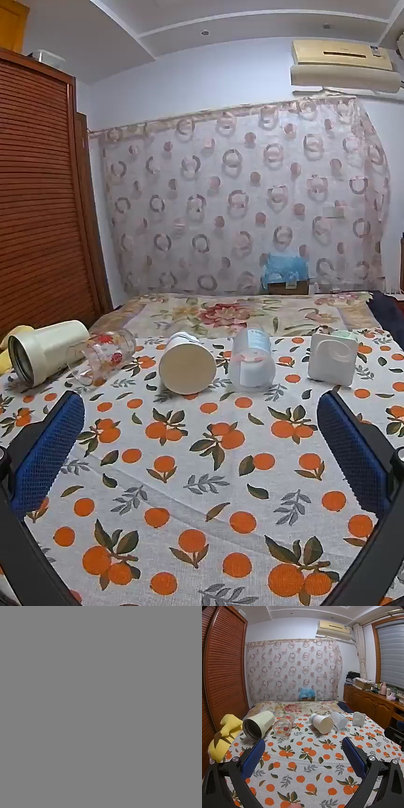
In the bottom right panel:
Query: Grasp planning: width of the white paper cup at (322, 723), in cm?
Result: ~6.3 cm
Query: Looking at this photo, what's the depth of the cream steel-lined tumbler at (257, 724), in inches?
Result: ~11.2 in
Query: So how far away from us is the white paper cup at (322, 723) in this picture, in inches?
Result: ~13.5 in
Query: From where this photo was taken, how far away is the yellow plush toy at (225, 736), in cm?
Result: ~40.6 cm
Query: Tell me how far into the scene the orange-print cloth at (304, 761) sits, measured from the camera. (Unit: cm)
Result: ~24.4 cm
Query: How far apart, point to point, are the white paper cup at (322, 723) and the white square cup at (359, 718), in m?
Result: ~0.206 m
